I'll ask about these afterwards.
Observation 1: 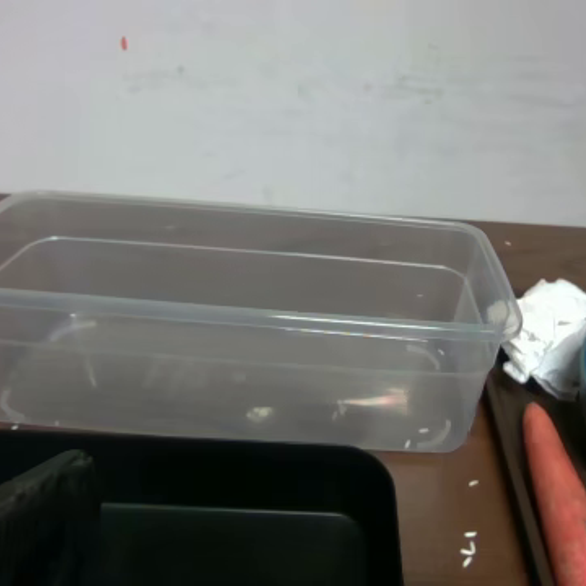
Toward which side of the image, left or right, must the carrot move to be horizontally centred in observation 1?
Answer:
Left.
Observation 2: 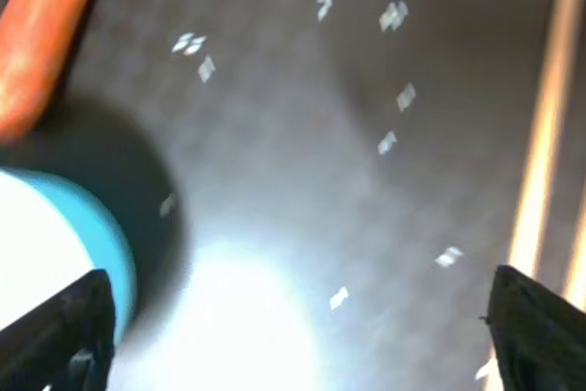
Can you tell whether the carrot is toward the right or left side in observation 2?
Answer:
Left.
